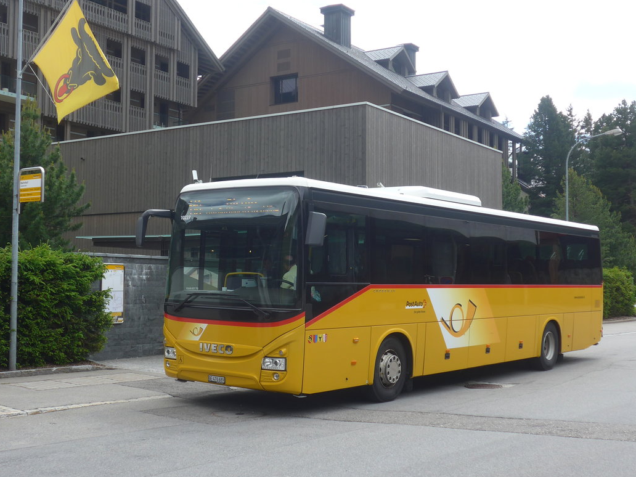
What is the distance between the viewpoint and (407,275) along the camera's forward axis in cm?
1121

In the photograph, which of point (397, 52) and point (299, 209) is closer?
point (299, 209)

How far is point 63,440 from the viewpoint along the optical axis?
7995mm

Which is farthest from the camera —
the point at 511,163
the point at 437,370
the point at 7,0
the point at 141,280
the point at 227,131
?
the point at 511,163

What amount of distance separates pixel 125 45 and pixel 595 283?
3616 centimetres

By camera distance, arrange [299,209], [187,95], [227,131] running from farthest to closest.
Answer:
[187,95], [227,131], [299,209]

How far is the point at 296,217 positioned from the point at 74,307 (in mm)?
6244

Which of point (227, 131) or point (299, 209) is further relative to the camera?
point (227, 131)

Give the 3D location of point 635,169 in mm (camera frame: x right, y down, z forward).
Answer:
(31482, -6819, 74398)

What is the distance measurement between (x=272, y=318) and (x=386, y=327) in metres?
2.13

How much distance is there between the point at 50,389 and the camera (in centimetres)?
1133

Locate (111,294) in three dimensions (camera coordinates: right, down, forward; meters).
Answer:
(-4.15, 1.13, 14.92)

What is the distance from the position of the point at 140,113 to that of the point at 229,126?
1058 inches

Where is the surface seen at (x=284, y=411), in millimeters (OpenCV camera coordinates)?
(-456, 2347, 10099)

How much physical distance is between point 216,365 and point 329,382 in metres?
1.50

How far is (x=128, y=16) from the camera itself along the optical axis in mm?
45605

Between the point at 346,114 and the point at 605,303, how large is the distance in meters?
20.2

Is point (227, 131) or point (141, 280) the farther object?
point (227, 131)

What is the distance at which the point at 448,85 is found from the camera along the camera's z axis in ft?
156

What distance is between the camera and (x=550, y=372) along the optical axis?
14857mm

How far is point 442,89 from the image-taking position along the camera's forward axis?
4751 cm

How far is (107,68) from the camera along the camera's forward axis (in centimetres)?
1433

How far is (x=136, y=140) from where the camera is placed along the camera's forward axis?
929 inches
